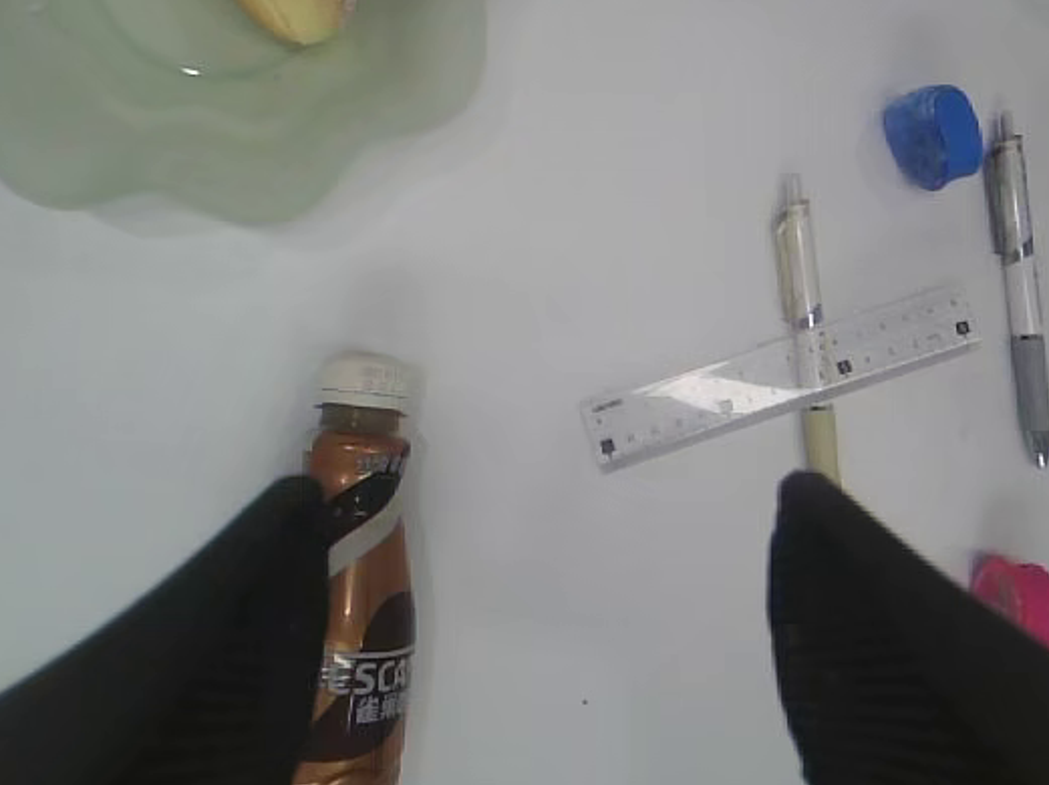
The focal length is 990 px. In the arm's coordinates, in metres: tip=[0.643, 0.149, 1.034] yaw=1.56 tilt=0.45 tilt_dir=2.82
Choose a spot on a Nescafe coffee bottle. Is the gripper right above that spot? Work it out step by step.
Nescafe coffee bottle: pixel (351, 761)
Where the gripper would land: (440, 407)
Gap right in the picture ≈ -0.030 m
Gap up in the picture ≈ -0.108 m
Picture right, in the arm's axes = (cos(yaw), sin(yaw)) = (cos(1.56), sin(1.56)) = (0.011, 1.000)
Picture up, in the arm's axes = (-sin(yaw), cos(yaw)) = (-1.000, 0.011)
Move = gap right × picture right + gap up × picture up = -0.030 × (0.011, 1.000) + (-0.108) × (-1.000, 0.011) = (0.108, -0.031) m
Target = tip + move = (0.643, 0.149) + (0.108, -0.031) = (0.751, 0.118) m
Distance to move = √(0.108² + (-0.031)²) = 0.112 m
Lined up (within 0.02 m)? 0.112 ≥ 0.02, so no
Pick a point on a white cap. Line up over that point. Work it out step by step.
White cap: pixel (363, 379)
Where the gripper would land: (440, 407)
Gap right in the picture ≈ -0.029 m
Gap up in the picture ≈ 0.013 m
Picture right, in the arm's axes = (cos(yaw), sin(yaw)) = (cos(1.56), sin(1.56)) = (0.011, 1.000)
Picture up, in the arm's axes = (-sin(yaw), cos(yaw)) = (-1.000, 0.011)
Move = gap right × picture right + gap up × picture up = -0.029 × (0.011, 1.000) + 0.013 × (-1.000, 0.011) = (-0.013, -0.029) m
Target = tip + move = (0.643, 0.149) + (-0.013, -0.029) = (0.630, 0.120) m
Distance to move = √((-0.013)² + (-0.029)²) = 0.032 m
Already lined up (within 0.02 m)? 0.032 ≥ 0.02, so no
